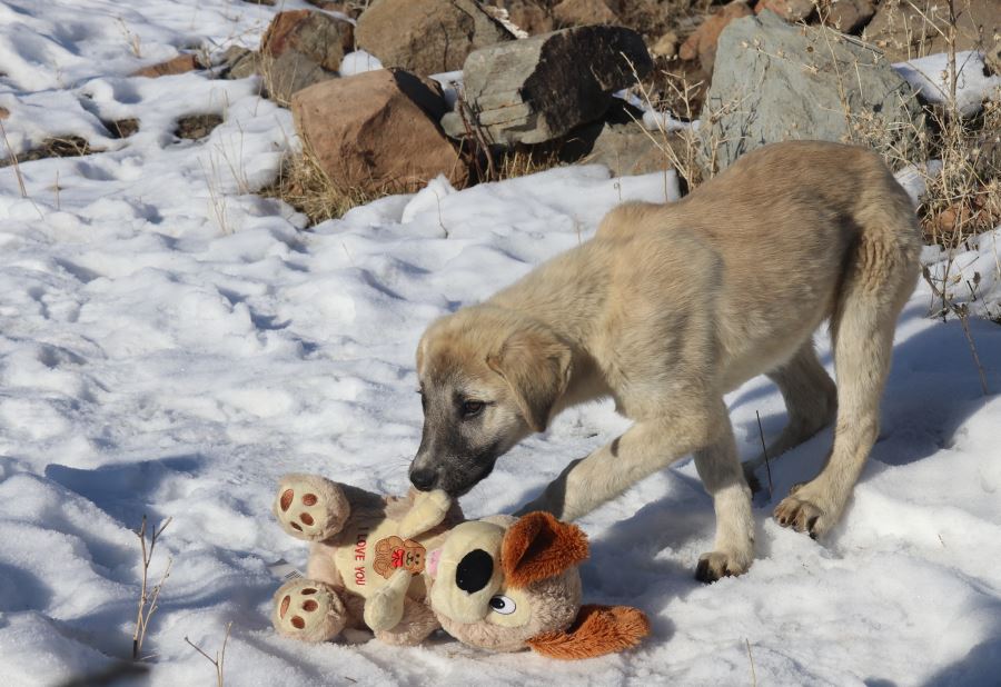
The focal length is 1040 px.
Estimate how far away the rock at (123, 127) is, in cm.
943.8
